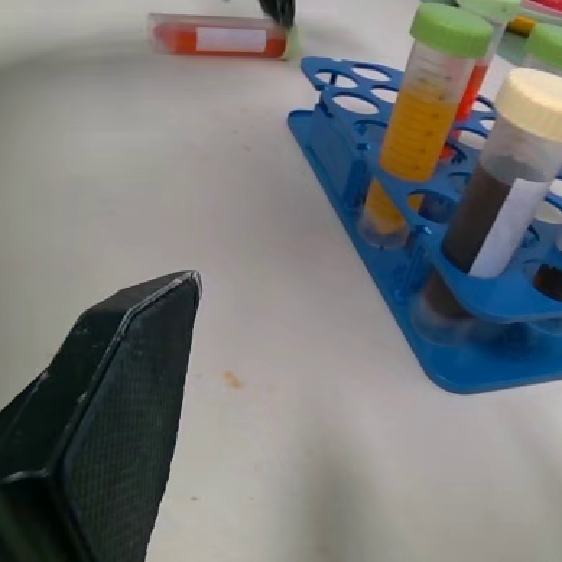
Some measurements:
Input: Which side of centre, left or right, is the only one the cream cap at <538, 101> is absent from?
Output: left
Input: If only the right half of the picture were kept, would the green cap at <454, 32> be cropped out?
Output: no
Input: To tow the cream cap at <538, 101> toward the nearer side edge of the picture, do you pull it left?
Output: no
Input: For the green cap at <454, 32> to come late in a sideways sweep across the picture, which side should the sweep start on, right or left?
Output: left
